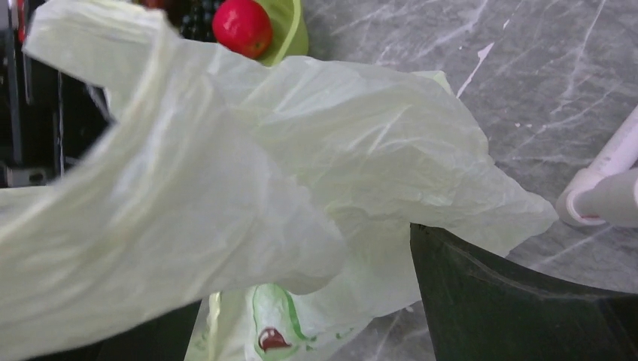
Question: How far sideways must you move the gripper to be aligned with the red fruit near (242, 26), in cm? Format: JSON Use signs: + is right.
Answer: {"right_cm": -10.3}

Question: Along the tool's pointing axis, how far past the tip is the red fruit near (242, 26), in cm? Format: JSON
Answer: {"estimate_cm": 34.4}

